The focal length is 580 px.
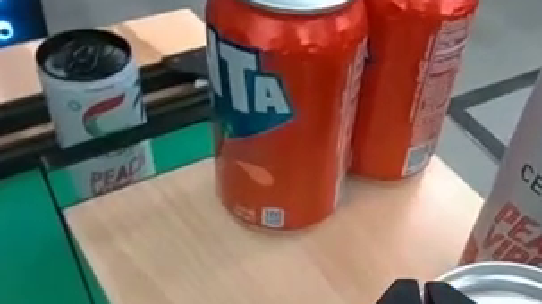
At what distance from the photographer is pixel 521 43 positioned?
2249mm

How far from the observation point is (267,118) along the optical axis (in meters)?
0.237

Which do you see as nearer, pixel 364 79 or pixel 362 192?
pixel 364 79

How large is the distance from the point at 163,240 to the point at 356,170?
10.5 cm

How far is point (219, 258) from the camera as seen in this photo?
0.924ft

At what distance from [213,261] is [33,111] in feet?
1.116

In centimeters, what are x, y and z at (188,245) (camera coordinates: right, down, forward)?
(-3.8, 4.6, 28.7)

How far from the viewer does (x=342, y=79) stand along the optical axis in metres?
0.232

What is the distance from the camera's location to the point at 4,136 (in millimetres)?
546

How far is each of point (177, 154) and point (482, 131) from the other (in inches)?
59.63

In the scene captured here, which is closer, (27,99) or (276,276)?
(276,276)

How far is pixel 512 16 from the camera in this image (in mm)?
2399

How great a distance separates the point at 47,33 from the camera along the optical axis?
6.492 feet

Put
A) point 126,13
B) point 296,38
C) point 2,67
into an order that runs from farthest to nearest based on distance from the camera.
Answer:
point 126,13 → point 2,67 → point 296,38

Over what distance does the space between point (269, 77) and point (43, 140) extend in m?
0.360

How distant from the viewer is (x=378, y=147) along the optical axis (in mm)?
296

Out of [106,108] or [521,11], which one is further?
[521,11]

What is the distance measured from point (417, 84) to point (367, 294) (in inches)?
3.98

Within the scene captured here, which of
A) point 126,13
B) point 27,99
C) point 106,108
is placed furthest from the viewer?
point 126,13

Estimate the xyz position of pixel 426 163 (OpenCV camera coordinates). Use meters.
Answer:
(0.088, 0.006, 0.319)

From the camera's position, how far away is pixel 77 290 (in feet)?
1.440

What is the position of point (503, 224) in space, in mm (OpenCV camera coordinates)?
(86, 26, 202)

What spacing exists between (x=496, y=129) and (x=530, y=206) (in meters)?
1.795
